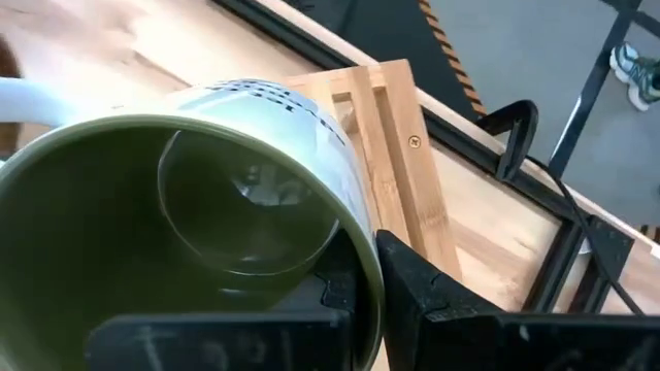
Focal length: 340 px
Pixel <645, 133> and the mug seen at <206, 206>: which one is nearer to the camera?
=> The mug seen at <206, 206>
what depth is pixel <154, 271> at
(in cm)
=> 11.6 centimeters
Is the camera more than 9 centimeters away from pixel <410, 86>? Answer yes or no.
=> Yes
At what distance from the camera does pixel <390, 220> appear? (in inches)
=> 8.4 inches
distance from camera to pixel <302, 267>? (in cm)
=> 13.8 centimeters
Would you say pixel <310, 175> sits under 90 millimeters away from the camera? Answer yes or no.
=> Yes
